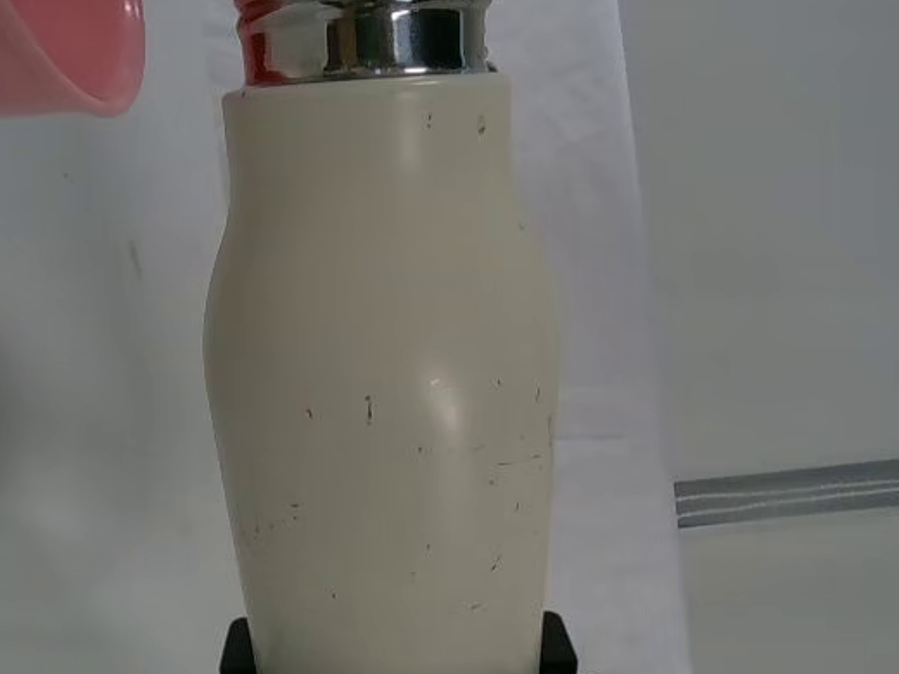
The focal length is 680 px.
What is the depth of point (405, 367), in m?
0.11
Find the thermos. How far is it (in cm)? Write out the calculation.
Position in the image: (391, 458)
Edges: (208, 383), (555, 383)
Size in the image = 555 - 208 = 347 px
Real size ~ 6.2 cm
Depth = focal length * real size / size in the image = 680 * 6.2 / 347 = 12.1 cm
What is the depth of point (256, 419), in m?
0.12
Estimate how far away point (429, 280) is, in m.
0.10
